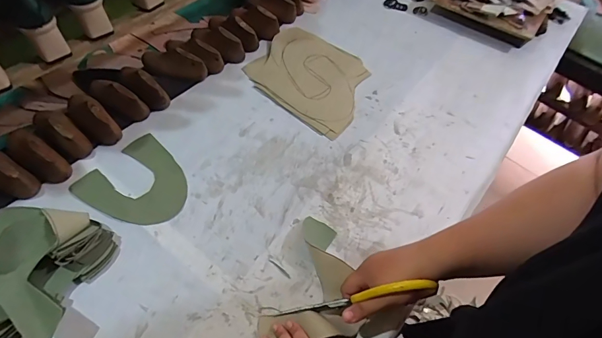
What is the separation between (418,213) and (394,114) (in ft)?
0.728

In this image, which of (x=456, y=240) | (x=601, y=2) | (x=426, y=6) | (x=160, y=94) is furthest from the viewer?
(x=601, y=2)

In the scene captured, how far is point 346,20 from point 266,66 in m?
0.248

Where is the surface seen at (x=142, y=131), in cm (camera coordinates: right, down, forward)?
(-29.0, -6.9, 67.4)

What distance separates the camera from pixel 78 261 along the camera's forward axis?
514 mm

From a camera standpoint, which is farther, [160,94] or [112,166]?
[160,94]

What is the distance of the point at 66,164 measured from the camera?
61.5 cm

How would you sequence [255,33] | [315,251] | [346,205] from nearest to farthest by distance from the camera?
[315,251] < [346,205] < [255,33]

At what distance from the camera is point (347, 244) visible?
1.866ft

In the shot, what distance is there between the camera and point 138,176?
0.617m

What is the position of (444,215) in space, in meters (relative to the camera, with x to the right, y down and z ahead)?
(0.232, 0.075, 0.596)

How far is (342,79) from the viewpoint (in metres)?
0.767

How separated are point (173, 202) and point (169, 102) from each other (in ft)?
0.761

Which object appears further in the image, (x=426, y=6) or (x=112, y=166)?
(x=426, y=6)

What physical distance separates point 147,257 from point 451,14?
0.846m

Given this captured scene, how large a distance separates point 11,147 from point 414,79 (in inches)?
29.95

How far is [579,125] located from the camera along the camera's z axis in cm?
134.7

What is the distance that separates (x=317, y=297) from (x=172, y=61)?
52.8 centimetres

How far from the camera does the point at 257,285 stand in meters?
0.527

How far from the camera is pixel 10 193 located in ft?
1.875

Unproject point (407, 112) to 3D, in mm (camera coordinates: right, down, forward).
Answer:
(213, -113, 735)

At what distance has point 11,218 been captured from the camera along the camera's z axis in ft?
1.640

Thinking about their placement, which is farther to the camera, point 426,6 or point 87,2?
point 426,6
